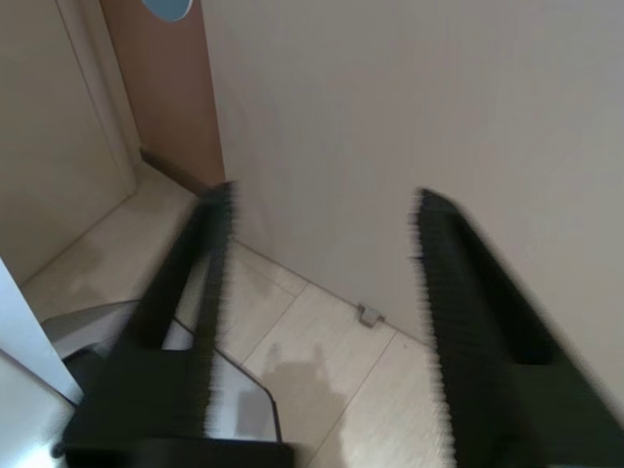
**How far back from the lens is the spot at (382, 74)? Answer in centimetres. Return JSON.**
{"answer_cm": 51.4}

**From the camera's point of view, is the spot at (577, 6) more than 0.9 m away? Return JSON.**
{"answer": false}

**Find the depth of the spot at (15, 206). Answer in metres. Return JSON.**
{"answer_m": 0.873}

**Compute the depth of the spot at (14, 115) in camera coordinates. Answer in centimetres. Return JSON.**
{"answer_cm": 79.6}

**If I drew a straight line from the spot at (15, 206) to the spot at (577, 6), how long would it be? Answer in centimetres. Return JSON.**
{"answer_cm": 88.2}

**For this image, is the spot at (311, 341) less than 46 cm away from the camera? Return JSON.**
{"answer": false}

